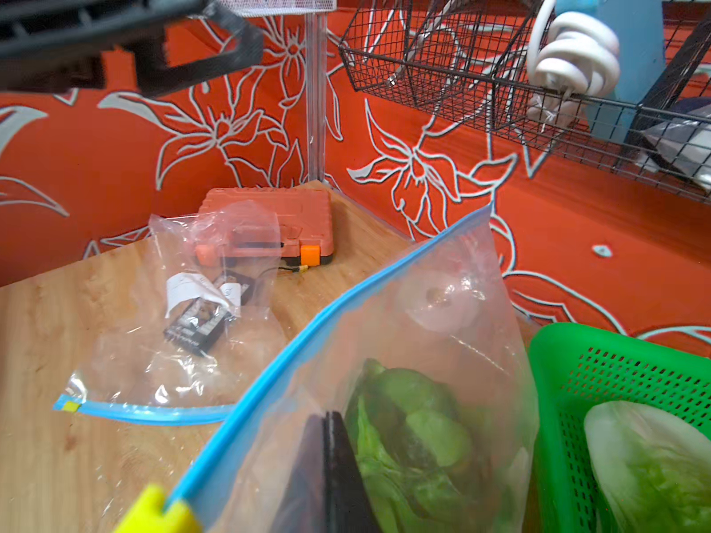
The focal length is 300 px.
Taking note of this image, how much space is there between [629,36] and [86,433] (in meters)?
0.618

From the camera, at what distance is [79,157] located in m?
0.471

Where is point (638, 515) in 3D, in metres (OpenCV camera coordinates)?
(0.225, 0.187, 0.270)

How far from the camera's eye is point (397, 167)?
2.076ft

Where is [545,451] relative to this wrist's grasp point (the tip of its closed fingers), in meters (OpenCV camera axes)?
(0.166, 0.095, 0.174)

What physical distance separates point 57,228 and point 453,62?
0.734m

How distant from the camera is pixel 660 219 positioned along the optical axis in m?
0.376

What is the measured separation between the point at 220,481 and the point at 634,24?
1.171ft

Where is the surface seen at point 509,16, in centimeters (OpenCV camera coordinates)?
(19.4, -29.7, 39.6)

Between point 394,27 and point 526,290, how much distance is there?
468 mm

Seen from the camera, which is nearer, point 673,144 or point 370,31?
point 673,144

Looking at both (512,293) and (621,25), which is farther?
(512,293)

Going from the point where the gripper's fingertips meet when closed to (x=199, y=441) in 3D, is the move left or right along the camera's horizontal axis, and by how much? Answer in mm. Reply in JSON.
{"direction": "left", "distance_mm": 169}

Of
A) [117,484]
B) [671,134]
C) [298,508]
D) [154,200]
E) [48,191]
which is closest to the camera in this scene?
[298,508]

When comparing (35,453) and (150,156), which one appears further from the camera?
(150,156)

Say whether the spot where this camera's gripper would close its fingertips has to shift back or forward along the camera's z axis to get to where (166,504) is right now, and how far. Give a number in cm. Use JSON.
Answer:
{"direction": "back", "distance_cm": 3.7}

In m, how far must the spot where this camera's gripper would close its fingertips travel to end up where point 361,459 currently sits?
0.054

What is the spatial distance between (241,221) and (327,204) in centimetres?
18.2

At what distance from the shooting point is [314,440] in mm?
81

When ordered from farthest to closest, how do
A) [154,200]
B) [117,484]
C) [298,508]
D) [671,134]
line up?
[154,200], [117,484], [671,134], [298,508]

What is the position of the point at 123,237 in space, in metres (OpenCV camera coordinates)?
(-0.490, -0.057, 0.581)

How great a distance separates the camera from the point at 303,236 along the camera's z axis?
0.527 m

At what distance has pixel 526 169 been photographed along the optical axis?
455mm

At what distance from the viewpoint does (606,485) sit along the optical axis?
0.295m

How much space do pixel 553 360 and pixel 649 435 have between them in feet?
0.303

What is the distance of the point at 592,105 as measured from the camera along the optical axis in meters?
0.239

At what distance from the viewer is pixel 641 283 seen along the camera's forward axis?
409mm
